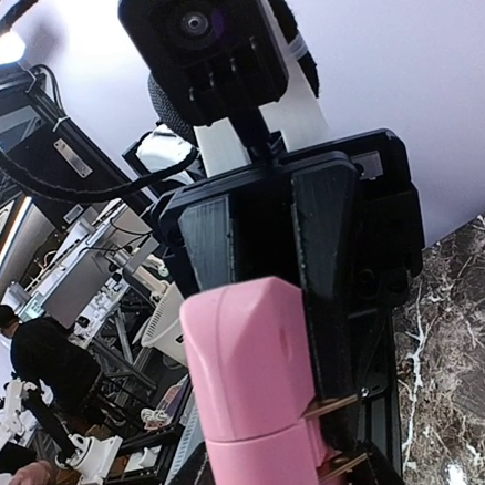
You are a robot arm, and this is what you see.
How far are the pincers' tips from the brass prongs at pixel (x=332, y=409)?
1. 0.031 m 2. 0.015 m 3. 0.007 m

1

